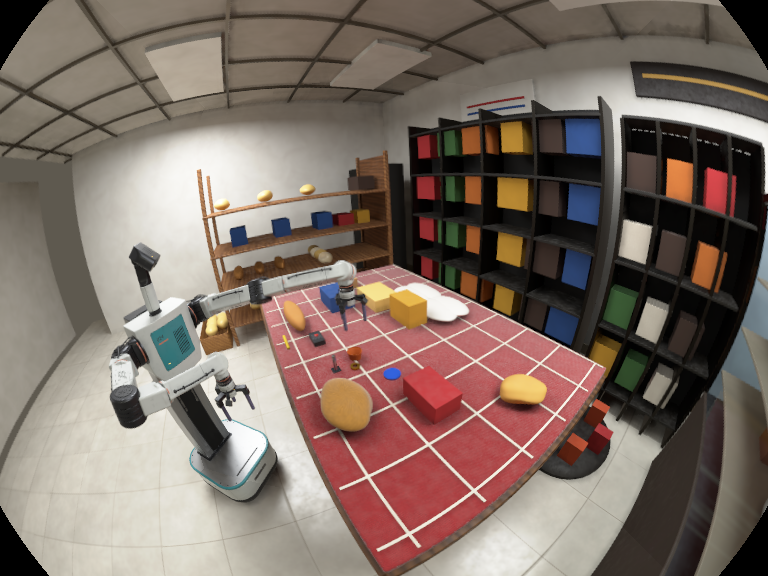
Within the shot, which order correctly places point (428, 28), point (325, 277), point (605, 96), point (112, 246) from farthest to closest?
point (112, 246), point (428, 28), point (605, 96), point (325, 277)

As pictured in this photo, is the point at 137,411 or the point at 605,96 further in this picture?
the point at 605,96

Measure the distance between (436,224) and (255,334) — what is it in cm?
262.1

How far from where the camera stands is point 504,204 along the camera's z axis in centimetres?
211.1

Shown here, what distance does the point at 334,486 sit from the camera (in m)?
0.70

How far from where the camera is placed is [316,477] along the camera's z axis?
54.53 inches

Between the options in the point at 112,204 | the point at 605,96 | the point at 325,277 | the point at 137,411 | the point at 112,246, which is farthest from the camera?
the point at 112,246

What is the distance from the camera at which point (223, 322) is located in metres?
2.80

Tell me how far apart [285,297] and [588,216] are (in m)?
2.47

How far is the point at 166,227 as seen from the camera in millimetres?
3136

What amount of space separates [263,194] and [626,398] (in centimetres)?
410.8

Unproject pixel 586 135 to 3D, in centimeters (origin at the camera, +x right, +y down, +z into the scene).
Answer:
(141.5, -106.6, 126.0)

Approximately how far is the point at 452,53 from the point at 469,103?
70.3 centimetres

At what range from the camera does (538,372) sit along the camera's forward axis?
1.13m

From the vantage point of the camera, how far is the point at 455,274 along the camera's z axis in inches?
115.77

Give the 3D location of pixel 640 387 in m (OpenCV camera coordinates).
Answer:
(2.162, 0.839, 1.381)

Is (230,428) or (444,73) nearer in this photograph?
(230,428)

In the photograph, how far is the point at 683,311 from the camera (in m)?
1.05

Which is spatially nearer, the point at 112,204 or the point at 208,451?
the point at 208,451

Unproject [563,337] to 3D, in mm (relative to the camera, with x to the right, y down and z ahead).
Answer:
(1512, 417, 1863)

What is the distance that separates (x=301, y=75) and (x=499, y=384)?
153.00 inches

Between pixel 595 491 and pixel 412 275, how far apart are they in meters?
2.35

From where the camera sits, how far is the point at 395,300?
1.67m
